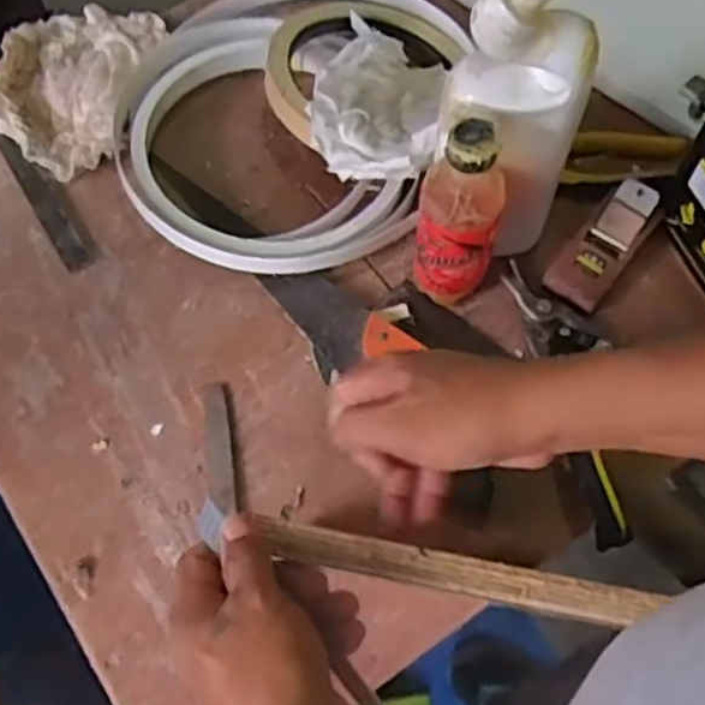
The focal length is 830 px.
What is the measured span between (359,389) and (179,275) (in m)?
0.29

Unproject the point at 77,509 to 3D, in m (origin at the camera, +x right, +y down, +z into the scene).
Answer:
(-0.199, 0.114, 0.594)

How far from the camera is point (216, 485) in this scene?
0.60 metres

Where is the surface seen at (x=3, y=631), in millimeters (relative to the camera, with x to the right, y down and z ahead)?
(-566, 452, 1322)

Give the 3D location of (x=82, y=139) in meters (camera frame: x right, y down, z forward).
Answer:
(-0.235, -0.185, 0.720)

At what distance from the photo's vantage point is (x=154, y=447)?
2.001 ft

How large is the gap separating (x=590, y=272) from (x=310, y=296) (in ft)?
0.71

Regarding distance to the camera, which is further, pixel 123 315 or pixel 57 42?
pixel 57 42

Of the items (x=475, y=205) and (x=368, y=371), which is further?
(x=475, y=205)

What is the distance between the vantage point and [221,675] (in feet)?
1.18

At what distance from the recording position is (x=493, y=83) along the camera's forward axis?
1.688 feet

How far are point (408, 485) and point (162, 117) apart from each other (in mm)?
433

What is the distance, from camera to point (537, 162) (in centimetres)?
56.1

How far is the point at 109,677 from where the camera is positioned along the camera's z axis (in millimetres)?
546

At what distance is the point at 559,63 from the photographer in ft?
1.62

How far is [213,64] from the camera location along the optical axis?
0.74m

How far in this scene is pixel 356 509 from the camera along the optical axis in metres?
0.60

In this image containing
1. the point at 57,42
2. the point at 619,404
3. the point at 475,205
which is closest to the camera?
the point at 619,404

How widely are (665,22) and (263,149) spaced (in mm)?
376

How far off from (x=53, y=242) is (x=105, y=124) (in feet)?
0.35

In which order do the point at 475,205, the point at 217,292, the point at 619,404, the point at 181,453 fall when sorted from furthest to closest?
the point at 217,292, the point at 181,453, the point at 475,205, the point at 619,404

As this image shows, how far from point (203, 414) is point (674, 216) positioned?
1.298 feet

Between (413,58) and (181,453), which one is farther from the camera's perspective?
(413,58)
